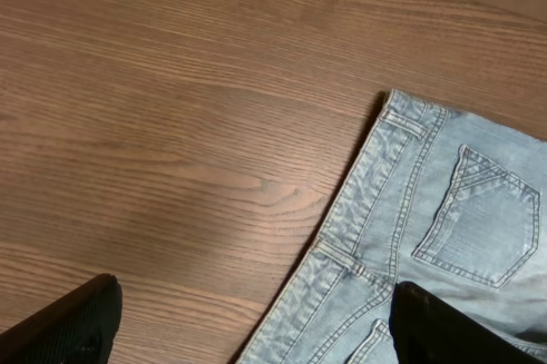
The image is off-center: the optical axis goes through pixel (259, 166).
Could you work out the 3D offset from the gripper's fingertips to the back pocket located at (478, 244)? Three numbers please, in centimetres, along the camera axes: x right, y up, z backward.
(24.0, -5.1, -29.6)
